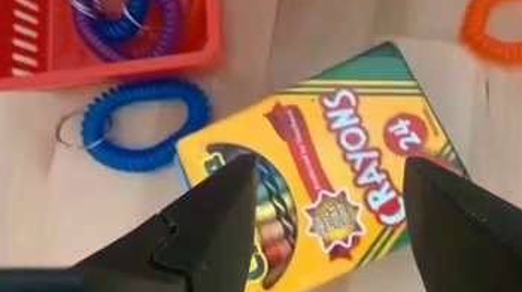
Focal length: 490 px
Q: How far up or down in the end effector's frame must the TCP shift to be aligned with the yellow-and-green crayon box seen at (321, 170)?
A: 3.6 centimetres down
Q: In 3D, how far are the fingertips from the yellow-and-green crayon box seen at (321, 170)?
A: around 7.4 centimetres
